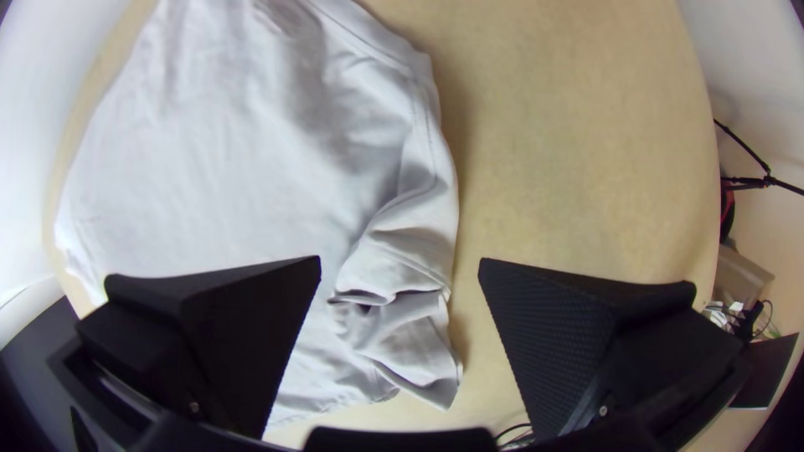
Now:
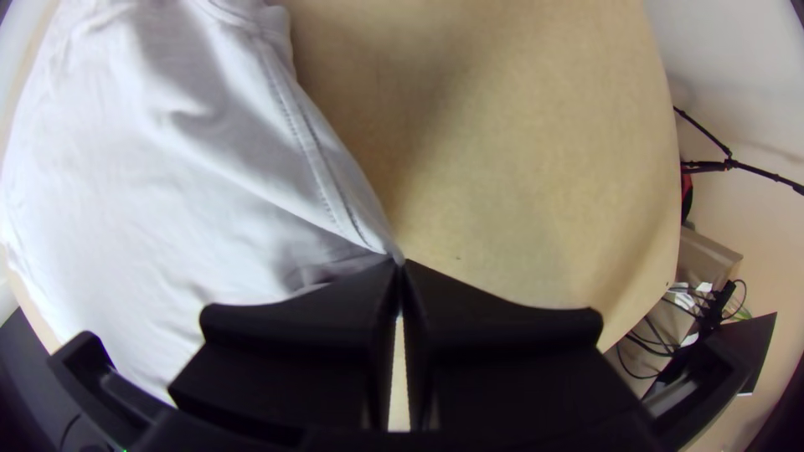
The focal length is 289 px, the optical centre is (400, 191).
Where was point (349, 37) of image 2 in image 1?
[493, 110]
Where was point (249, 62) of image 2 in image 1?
[417, 129]
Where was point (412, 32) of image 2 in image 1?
[539, 107]
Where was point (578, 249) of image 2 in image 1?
[637, 274]
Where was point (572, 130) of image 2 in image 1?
[641, 181]
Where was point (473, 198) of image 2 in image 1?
[571, 237]
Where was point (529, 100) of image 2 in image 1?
[615, 160]
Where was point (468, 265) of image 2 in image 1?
hidden
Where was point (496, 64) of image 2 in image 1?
[594, 133]
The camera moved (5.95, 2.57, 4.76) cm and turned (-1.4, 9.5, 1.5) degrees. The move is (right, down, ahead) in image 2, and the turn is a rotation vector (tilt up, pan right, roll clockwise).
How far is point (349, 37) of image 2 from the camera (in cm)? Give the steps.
In image 1: (493, 110)
Lens distortion: too large to triangulate
Depth by eye ~ 14.5 cm
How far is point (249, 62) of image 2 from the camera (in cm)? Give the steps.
In image 1: (417, 129)
Lens distortion: too large to triangulate
Depth by eye ~ 12.6 cm
